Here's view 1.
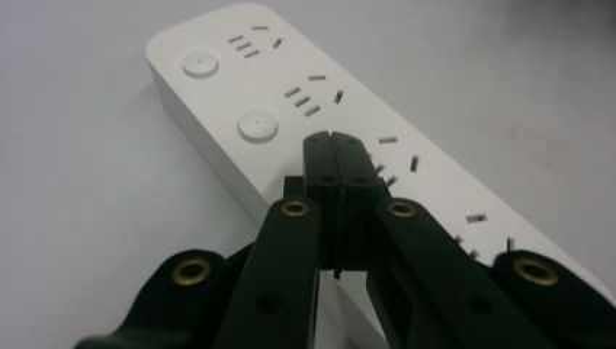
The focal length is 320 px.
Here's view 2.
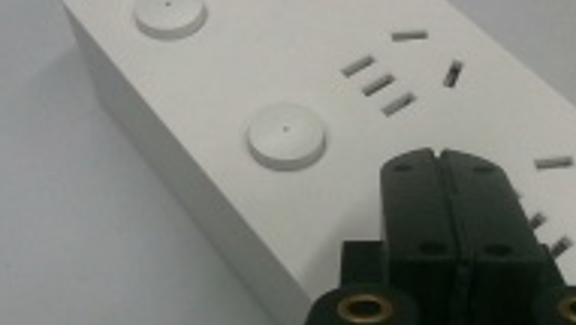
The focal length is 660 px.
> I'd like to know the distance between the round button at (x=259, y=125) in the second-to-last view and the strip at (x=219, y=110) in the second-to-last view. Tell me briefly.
Approximately 19 millimeters.
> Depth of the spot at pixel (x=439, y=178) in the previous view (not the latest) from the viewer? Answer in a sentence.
I'd say 115 millimeters.
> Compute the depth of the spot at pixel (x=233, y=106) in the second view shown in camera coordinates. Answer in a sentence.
It's roughly 131 millimeters from the lens.
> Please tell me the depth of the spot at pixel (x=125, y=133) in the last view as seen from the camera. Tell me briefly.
Depth: 167 millimeters.
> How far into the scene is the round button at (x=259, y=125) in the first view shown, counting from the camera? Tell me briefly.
119 millimeters or so.
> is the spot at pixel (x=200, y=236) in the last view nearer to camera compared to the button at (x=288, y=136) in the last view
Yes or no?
No
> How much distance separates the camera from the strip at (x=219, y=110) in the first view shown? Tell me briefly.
About 124 millimeters.
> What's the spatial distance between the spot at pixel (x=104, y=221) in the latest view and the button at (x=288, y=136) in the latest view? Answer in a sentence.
I get 55 millimeters.
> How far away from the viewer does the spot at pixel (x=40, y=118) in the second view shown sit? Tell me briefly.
Close to 174 millimeters.
